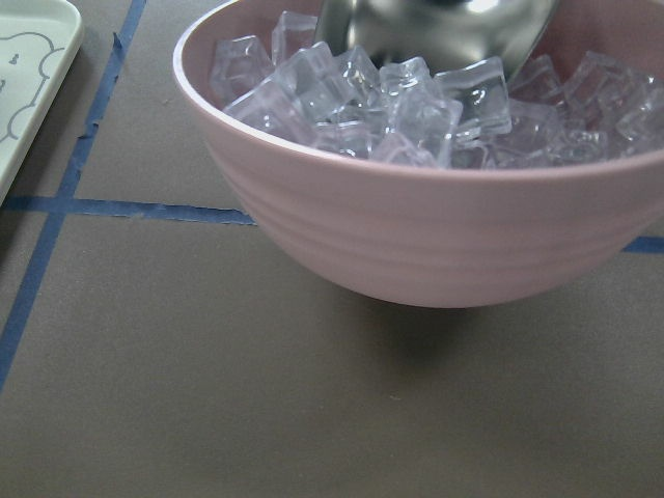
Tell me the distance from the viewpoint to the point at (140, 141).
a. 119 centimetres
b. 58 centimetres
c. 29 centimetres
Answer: c.
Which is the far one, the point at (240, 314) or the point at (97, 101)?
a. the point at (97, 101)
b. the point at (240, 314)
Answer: a.
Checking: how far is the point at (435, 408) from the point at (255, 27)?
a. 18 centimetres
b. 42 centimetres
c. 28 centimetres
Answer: a.
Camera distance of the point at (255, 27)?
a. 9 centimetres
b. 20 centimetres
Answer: b.
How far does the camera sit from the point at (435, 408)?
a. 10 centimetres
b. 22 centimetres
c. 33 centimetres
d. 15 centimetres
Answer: b.
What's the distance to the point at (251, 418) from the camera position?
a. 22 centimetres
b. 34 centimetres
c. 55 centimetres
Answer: a.
